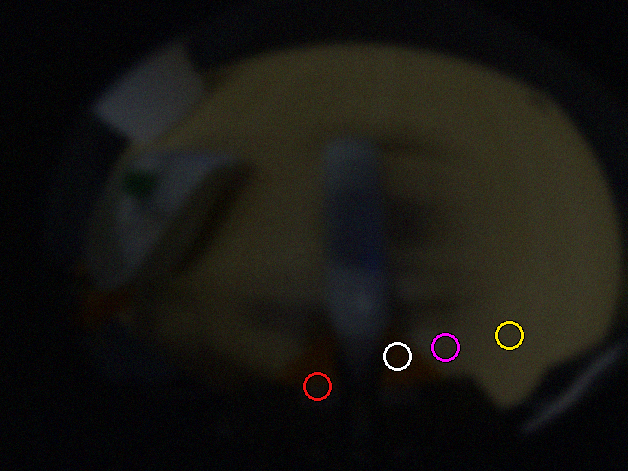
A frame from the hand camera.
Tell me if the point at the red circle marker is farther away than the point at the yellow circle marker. nope
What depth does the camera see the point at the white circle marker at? 8.7 cm
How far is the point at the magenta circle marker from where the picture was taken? 11.8 cm
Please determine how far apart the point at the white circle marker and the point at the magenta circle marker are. 7.1 cm
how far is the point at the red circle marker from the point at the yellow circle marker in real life 17.6 cm
